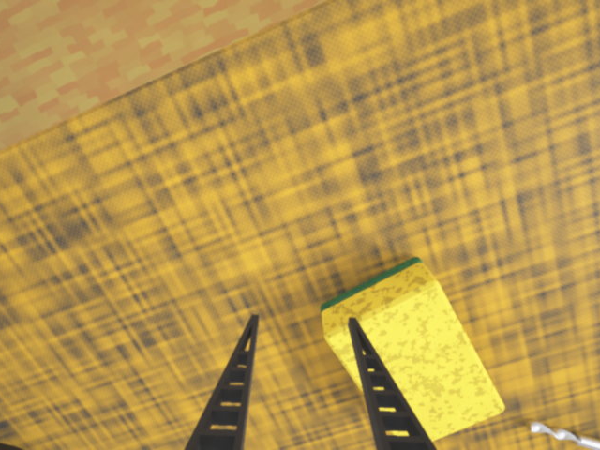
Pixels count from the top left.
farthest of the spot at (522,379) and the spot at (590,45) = The spot at (522,379).
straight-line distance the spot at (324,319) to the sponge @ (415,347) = 4.8cm.
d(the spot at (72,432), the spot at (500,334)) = 28.6cm.
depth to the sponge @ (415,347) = 20.1cm.
